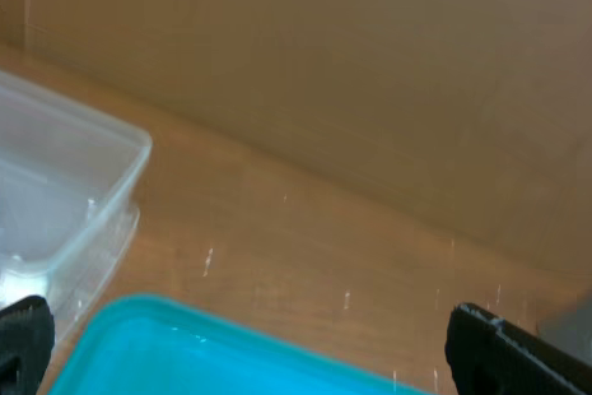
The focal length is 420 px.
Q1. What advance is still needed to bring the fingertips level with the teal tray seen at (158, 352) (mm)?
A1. Roughly 168 mm.

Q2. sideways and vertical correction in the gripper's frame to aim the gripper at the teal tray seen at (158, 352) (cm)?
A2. 7.7 cm to the left and 20.9 cm down.

